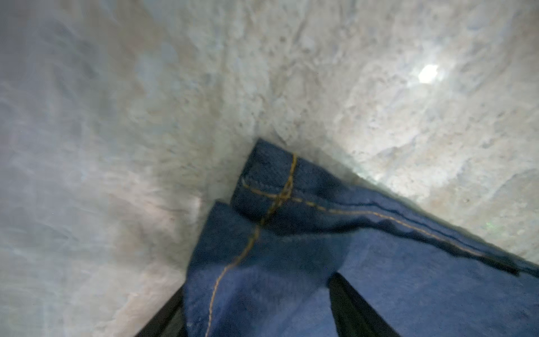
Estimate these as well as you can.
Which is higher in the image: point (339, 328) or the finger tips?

the finger tips

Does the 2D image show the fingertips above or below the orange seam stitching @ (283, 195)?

below

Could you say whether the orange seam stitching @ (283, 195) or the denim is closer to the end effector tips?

orange seam stitching

